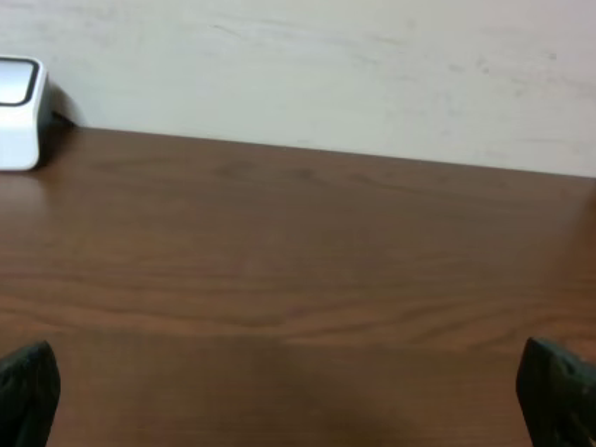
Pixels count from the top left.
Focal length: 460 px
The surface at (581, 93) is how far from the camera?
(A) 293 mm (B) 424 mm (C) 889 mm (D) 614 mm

D

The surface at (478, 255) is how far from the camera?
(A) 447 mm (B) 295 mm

A

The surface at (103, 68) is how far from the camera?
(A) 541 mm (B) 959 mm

A

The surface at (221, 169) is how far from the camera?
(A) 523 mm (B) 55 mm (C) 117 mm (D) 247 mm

A

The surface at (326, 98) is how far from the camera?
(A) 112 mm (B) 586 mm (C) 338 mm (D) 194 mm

B

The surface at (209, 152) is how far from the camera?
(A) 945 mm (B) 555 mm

B

